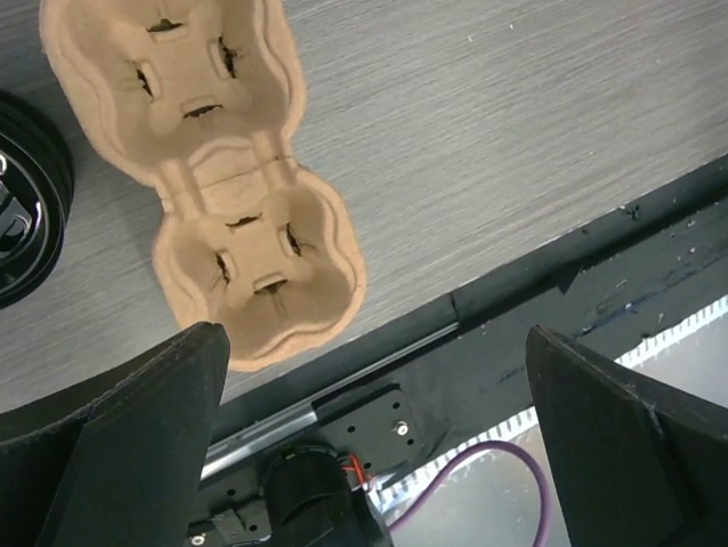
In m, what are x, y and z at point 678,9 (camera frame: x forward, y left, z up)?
(0.406, -0.255, 0.214)

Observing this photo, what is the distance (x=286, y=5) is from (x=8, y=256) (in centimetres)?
20.7

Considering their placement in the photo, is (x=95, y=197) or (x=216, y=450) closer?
(x=95, y=197)

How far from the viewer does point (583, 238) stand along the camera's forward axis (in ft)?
1.508

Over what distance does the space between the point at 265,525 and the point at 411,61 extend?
0.367 m

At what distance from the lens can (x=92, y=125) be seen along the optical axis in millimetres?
239

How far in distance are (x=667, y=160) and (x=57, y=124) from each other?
467 mm

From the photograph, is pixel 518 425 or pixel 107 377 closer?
pixel 107 377

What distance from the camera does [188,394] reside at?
0.122 meters

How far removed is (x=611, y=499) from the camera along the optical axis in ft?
0.307

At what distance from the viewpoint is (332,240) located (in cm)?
29.2

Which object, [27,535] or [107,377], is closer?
[27,535]

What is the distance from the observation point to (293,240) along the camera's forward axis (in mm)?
325

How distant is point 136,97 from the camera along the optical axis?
26.4cm

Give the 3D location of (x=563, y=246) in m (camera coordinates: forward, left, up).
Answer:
(0.454, -0.177, 0.024)

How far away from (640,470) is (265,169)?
0.742 feet

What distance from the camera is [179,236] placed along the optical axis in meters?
0.269
